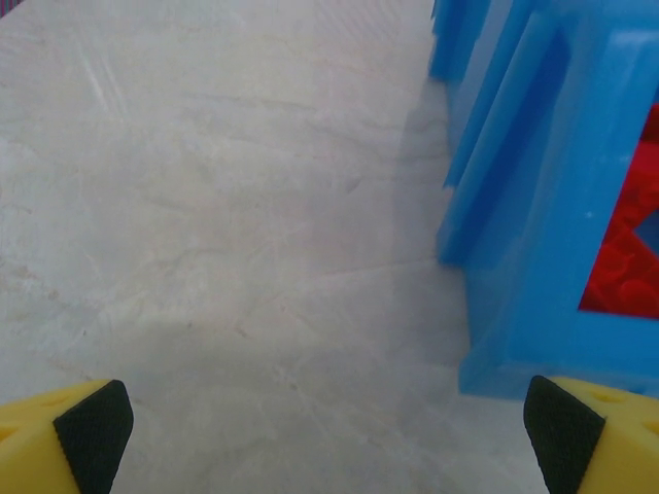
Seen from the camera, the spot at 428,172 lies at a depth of 0.202 m.
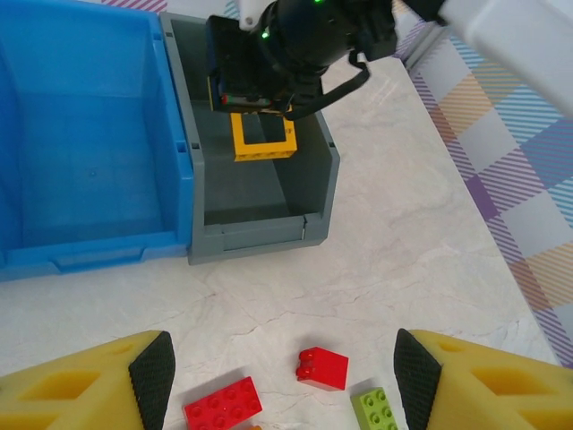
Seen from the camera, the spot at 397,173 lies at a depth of 0.564 m.
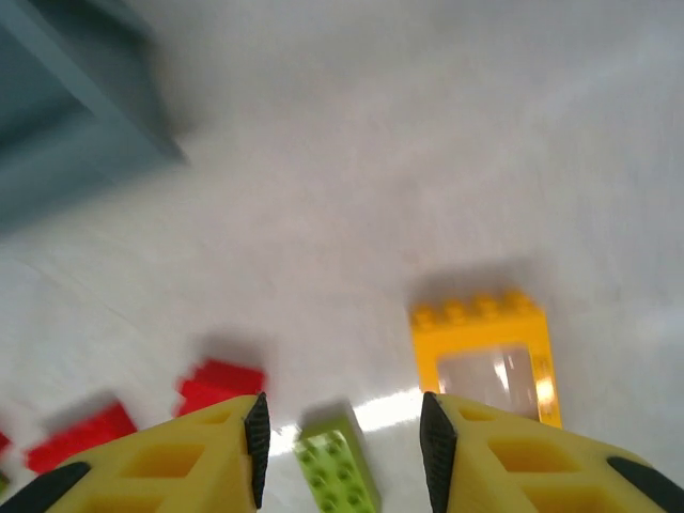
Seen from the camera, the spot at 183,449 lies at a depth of 0.070 m.
